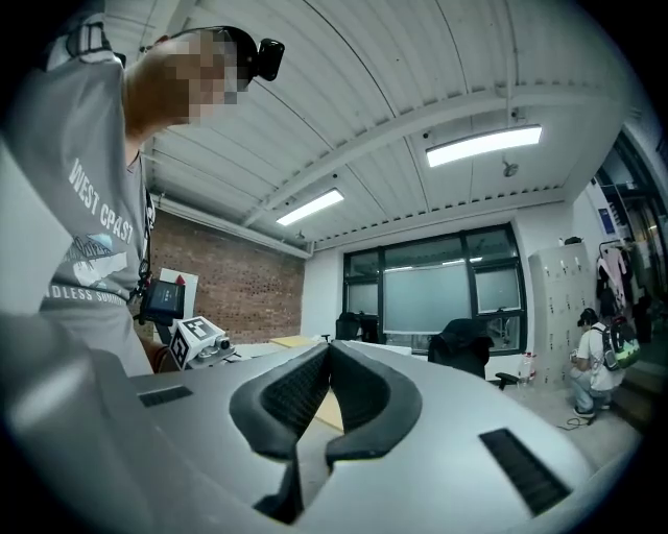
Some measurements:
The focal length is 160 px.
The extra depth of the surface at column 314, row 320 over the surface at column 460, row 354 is 2.8 m.
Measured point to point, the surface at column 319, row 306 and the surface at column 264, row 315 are 1.4 m apart.
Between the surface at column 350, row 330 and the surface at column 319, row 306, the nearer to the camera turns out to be the surface at column 350, row 330.
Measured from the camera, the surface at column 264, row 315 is 3.3 m away.
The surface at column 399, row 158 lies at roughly 1.6 m from the camera.
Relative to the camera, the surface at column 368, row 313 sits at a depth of 3.4 m.
